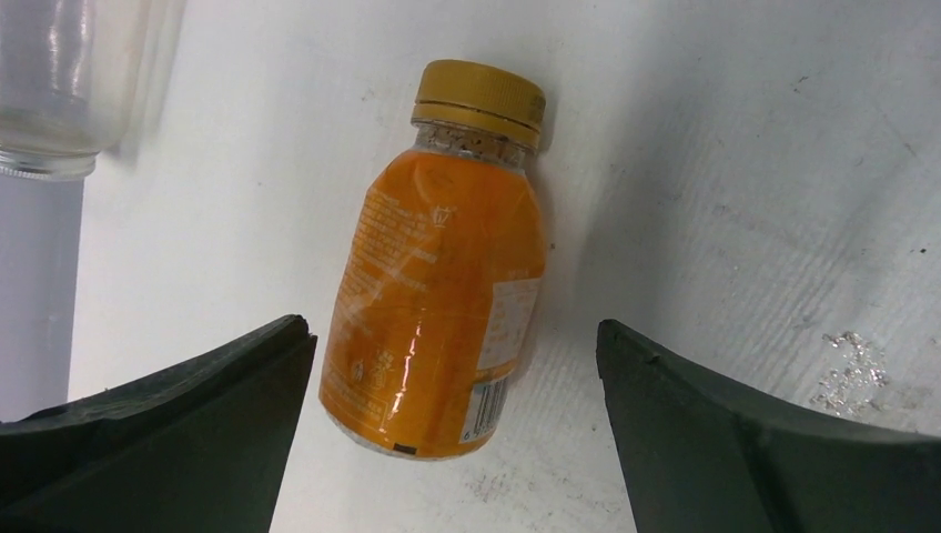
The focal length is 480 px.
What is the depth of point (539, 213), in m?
0.160
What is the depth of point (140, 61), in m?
0.218
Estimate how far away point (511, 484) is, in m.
0.200
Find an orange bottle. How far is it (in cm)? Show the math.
Pixel: (445, 265)
Opposite edges: (393, 452), (500, 70)
Span in pixels = sqrt((500 - 393)^2 + (452 - 70)^2) = 397 px
Actual span ≈ 11.4 cm
Distance from the camera = focal length * actual span / span in pixels = 480 * 11.4 / 397 = 13.8 cm
